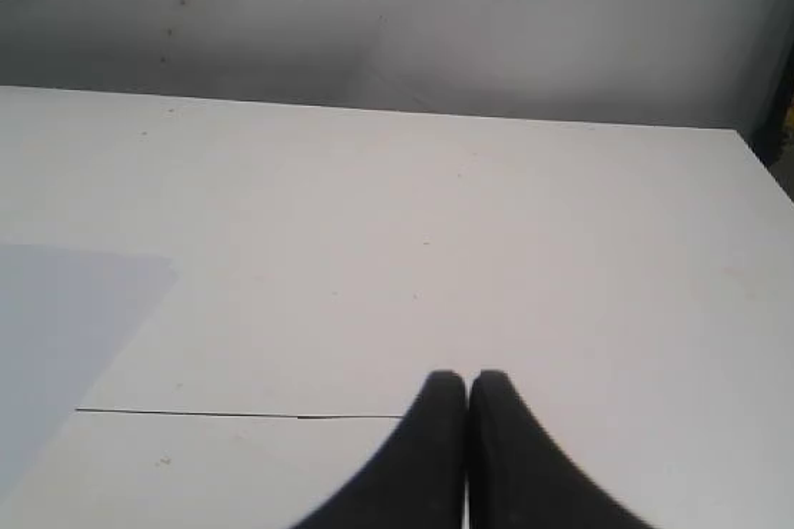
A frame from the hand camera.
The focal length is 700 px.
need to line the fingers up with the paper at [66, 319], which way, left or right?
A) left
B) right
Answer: A)
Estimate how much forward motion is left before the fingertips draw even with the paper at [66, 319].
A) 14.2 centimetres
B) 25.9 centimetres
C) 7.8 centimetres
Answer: B)
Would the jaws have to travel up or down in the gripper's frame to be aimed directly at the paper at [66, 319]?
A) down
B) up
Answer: A)
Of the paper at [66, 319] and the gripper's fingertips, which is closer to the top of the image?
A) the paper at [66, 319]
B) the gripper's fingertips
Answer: A)
